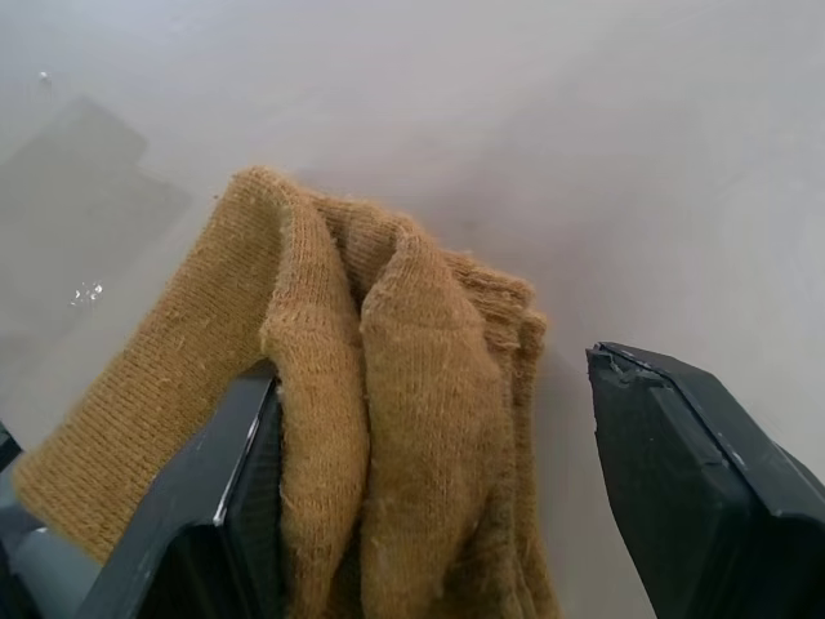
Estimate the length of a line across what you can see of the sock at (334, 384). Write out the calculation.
Physical span ≈ 5.8 cm
Edges: (285, 553), (386, 211)
Span in the image = √((386 − 285)² + (553 − 211)²) = 357 px
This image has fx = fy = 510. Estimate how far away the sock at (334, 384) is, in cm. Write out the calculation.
Distance from the camera = focal length × physical span ÷ span in the image = 510 × 5.8 ÷ 357 = 8.3 cm
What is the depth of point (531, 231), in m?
0.119
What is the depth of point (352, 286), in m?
0.095
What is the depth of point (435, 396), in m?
0.077
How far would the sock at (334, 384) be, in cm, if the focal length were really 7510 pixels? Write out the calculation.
Distance from the camera = focal length × physical span ÷ span in the image = 7510 × 5.8 ÷ 357 = 122.0 cm
